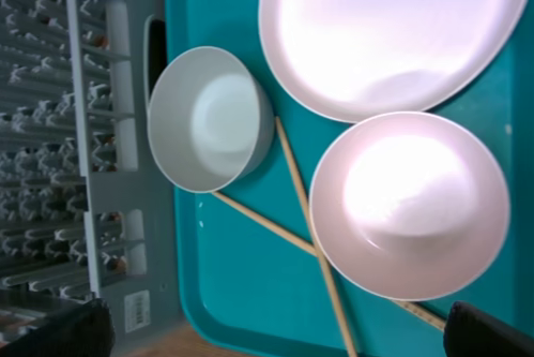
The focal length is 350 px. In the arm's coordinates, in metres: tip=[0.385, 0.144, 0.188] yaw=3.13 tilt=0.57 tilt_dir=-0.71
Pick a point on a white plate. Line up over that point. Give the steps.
White plate: at (369, 58)
Where the gripper would land: (388, 221)
Error right in the picture ≈ -0.017 m
Error up in the picture ≈ 0.124 m
Picture right, in the arm's axes = (cos(yaw), sin(yaw)) = (cos(3.13), sin(3.13)) = (-1.000, 0.012)
Picture up, in the arm's axes = (-sin(yaw), cos(yaw)) = (-0.012, -1.000)
Move = error right * picture right + error up * picture up = -0.017 * (-1.000, 0.012) + 0.124 * (-0.012, -1.000) = (0.016, -0.124) m
New position = tip + move = (0.385, 0.144) + (0.016, -0.124) = (0.401, 0.020) m
Length of the move = sqrt(0.016^2 + (-0.124)^2) = 0.125 m
Lined up before the move (within 0.02 m)? 0.125 >= 0.02, so no
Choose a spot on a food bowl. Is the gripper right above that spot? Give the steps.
Food bowl: at (410, 205)
Where the gripper would land: (388, 221)
Error right in the picture ≈ 0.015 m
Error up in the picture ≈ 0.013 m
Picture right, in the arm's axes = (cos(yaw), sin(yaw)) = (cos(3.13), sin(3.13)) = (-1.000, 0.012)
Picture up, in the arm's axes = (-sin(yaw), cos(yaw)) = (-0.012, -1.000)
Move = error right * picture right + error up * picture up = 0.015 * (-1.000, 0.012) + 0.013 * (-0.012, -1.000) = (-0.015, -0.013) m
New position = tip + move = (0.385, 0.144) + (-0.015, -0.013) = (0.370, 0.131) m
Length of the move = sqrt((-0.015)^2 + (-0.013)^2) = 0.01985 m
Lined up (within 0.02 m)? 0.01985 < 0.02, so yes
